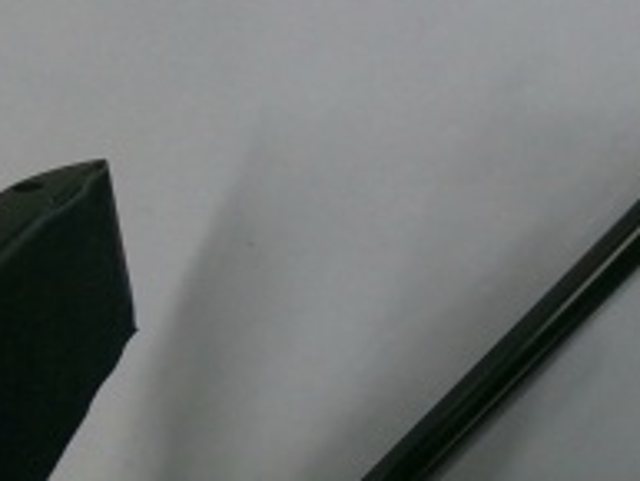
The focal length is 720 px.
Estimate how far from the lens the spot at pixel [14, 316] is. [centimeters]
7 cm
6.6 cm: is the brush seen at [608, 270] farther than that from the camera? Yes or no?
yes
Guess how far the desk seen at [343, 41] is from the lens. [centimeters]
12 cm
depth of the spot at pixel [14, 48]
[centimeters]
13 cm
